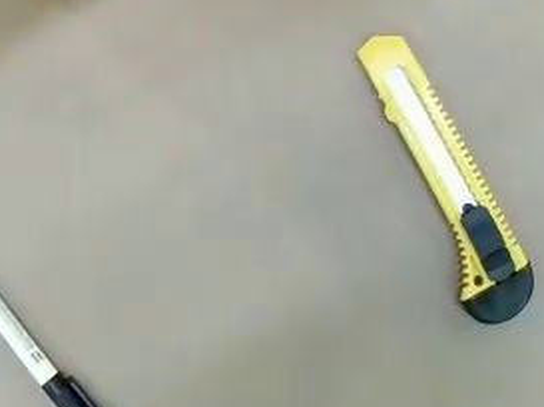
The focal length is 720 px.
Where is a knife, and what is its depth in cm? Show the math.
Position in the image: (451, 182)
Edges: (392, 37), (510, 319)
Span in pixels = sqrt((510 - 392)^2 + (319 - 37)^2) = 306 px
Real span ≈ 14.3 cm
Depth = focal length * real span / span in pixels = 720 * 14.3 / 306 = 33.6 cm
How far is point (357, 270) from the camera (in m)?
0.342
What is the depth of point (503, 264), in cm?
33.0
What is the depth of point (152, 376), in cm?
34.9
